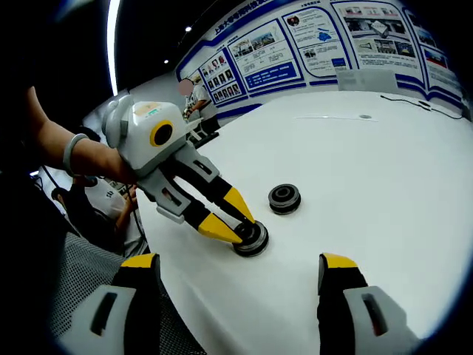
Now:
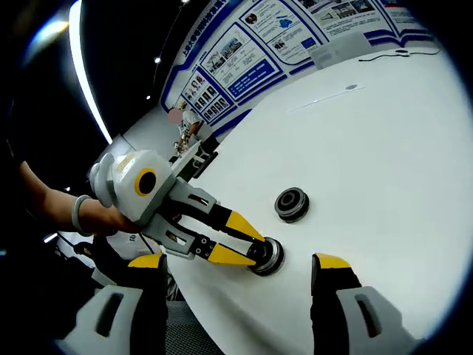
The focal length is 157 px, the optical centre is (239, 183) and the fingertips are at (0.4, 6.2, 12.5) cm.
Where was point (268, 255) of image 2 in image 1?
[254, 238]
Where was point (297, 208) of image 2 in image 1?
[289, 203]
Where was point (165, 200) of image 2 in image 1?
[169, 158]
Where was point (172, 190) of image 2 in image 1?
[179, 151]
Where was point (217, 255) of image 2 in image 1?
[209, 224]
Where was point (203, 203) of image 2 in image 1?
[206, 171]
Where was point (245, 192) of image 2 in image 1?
[240, 176]
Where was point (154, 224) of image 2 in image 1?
[153, 178]
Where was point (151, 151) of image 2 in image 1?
[175, 106]
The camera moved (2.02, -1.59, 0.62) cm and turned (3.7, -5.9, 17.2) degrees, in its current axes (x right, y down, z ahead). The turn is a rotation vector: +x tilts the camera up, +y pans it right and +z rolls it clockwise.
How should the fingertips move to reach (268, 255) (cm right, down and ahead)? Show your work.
In image 1: (254, 238)
Lens distortion: small
Corrected for the turn = (254, 238) rotated by (-3.7, 5.9, -17.2) degrees = (289, 241)
Disparity in x = 289 - 268 = 21 px
Pixels from centre = 289 - 239 = 50 px
Depth = (focal length × move right - pixels from centre × move ahead) / disparity = (157 × 2.02 - 50 × 0.62) / 21 = (317.14 - 31) / 21 = 286.14 / 21 = 13.6 cm
Right of the camera ≈ 2.8 cm
Down from the camera ≈ 6.9 cm
From the fingertips = (right, down, depth) - fingertips = (2.8, 6.9, 13.6) - (0.4, 6.2, 12.5) = (2.4, 0.7, 1.1) cm
If I closed now, would that point be between the fingertips? maybe
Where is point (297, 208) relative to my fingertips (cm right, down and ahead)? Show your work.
In image 1: (289, 203)
Lens distortion: small
Corrected for the turn = (289, 203) rotated by (-3.7, 5.9, -17.2) degrees = (313, 195)
Disparity in x = 313 - 297 = 16 px
Pixels from centre = 313 - 239 = 74 px
Depth = (focal length × move right - pixels from centre × move ahead) / disparity = (157 × 2.02 - 74 × 0.62) / 16 = (317.14 - 45.88) / 16 = 271.26 / 16 = 17.0 cm
Right of the camera ≈ 6.6 cm
Down from the camera ≈ 3.0 cm
From the fingertips = (right, down, depth) - fingertips = (6.6, 3.0, 17.0) - (0.4, 6.2, 12.5) = (6.2, -3.2, 4.5) cm
If I closed now, would that point be between the fingertips? no
